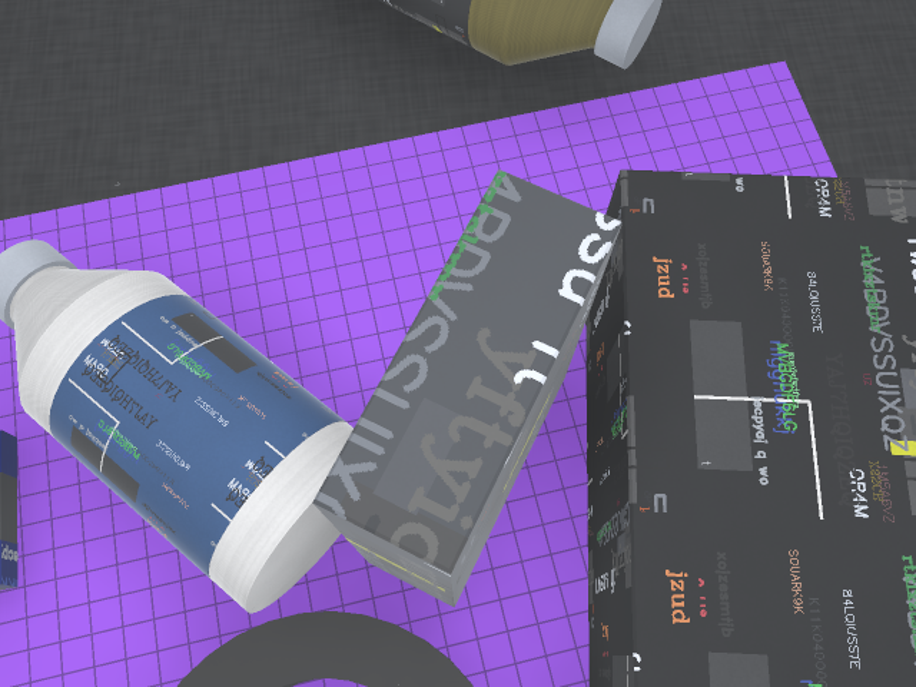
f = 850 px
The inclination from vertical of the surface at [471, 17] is 8 degrees.
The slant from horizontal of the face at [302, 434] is 35 degrees.
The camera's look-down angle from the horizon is 70 degrees.
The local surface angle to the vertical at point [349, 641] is 90 degrees.
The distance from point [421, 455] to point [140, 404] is 108 millimetres.
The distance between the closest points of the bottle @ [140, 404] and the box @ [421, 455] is 8 millimetres.
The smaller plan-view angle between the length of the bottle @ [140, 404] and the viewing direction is 51 degrees.
